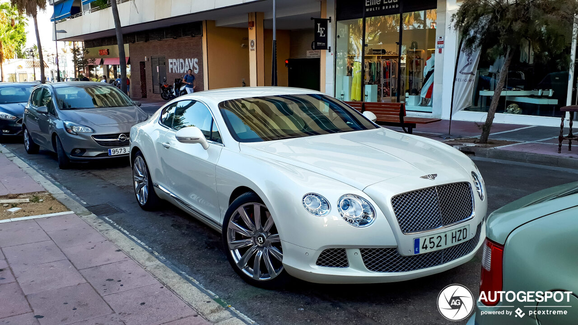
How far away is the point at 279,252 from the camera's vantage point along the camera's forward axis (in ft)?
11.8

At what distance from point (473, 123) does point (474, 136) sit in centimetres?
330

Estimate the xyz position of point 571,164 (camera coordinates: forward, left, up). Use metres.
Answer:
(8.70, -4.90, -0.04)

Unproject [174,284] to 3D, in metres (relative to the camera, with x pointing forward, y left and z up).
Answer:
(3.90, 0.89, -0.95)

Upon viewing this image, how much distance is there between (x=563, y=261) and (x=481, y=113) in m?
15.1

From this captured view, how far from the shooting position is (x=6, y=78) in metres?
76.1

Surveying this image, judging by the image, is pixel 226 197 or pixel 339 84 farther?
pixel 339 84

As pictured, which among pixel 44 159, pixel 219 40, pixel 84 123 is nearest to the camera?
pixel 84 123

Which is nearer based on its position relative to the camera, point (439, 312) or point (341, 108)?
point (439, 312)

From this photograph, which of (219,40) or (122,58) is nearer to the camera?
(122,58)

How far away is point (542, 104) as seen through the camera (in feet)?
47.2

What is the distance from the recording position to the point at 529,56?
47.1 ft

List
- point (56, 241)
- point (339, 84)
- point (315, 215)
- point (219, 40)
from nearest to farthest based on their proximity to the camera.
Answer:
point (315, 215) < point (56, 241) < point (339, 84) < point (219, 40)

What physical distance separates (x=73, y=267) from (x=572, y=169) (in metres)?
7.93

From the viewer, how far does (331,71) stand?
68.3ft

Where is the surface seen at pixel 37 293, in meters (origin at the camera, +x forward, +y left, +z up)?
(3.72, 1.87, -0.97)

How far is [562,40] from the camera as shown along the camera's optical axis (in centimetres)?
966

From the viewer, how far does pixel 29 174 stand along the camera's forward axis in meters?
8.65

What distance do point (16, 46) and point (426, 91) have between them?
6300 centimetres

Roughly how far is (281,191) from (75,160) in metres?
6.75

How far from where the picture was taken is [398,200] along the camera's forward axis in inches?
131

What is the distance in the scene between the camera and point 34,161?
10445 mm

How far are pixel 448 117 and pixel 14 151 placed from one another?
12.8m
